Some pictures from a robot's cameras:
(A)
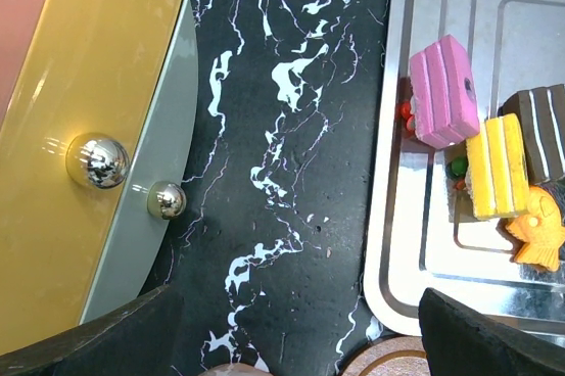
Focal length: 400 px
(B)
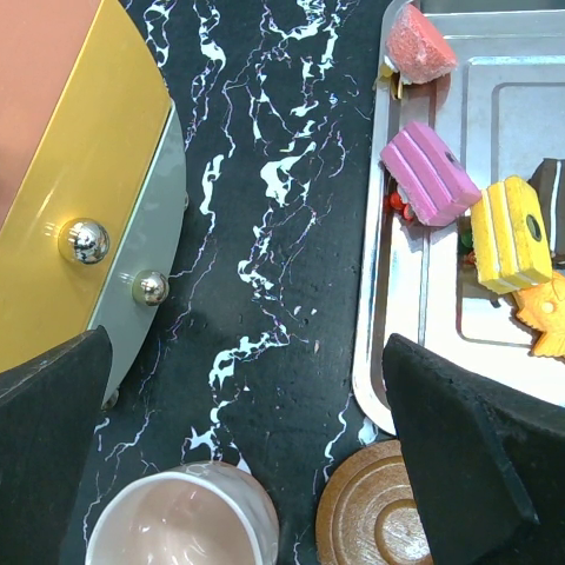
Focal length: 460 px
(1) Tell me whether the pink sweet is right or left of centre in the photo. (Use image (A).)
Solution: right
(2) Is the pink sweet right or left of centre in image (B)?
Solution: right
